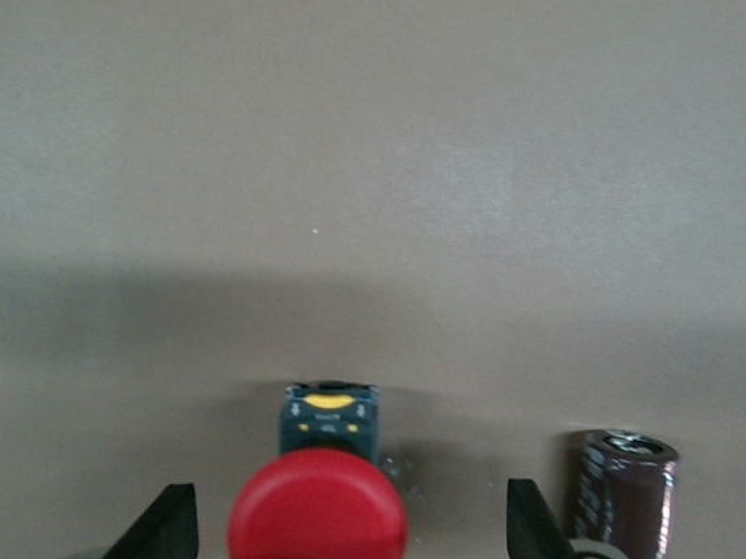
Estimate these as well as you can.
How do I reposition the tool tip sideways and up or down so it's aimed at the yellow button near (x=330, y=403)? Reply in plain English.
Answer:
0.005 m left and 0.033 m up, roughly.
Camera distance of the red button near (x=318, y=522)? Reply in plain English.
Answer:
Looks like 0.109 m.
